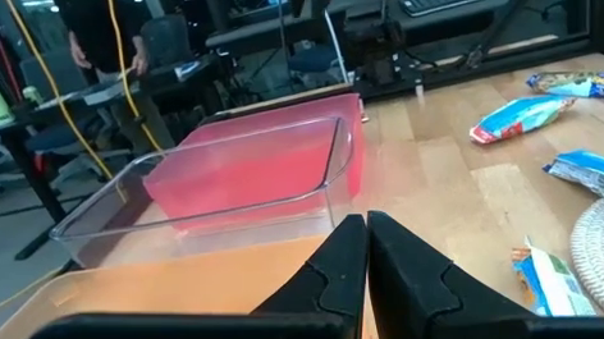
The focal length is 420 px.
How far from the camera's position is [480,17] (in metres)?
0.958

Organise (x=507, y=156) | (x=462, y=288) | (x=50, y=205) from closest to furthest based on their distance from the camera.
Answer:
1. (x=462, y=288)
2. (x=507, y=156)
3. (x=50, y=205)

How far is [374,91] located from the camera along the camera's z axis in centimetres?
73.4

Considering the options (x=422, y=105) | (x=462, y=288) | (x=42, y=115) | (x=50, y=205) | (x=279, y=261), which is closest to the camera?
(x=462, y=288)

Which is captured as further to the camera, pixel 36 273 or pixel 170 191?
pixel 36 273

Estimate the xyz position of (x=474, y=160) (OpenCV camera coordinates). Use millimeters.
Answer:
(202, -10, 472)

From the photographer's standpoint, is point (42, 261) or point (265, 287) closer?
point (265, 287)

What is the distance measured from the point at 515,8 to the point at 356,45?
283 millimetres

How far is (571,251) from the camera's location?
306 millimetres

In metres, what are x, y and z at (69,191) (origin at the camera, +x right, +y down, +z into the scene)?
(-1.409, 0.131, 2.605)

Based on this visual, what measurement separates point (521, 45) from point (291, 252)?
695 millimetres

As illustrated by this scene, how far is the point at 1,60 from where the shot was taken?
2881mm

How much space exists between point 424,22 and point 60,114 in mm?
1585

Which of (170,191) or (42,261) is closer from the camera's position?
(170,191)

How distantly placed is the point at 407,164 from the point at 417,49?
1.936ft

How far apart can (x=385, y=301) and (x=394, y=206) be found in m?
0.365

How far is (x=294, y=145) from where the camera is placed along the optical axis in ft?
1.529

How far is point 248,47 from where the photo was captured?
1.069 meters

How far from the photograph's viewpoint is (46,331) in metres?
0.037

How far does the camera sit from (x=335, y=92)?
77.7 centimetres

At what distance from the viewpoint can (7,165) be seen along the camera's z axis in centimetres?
292.6

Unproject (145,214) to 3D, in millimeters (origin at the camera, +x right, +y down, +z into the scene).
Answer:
(-175, 50, 479)
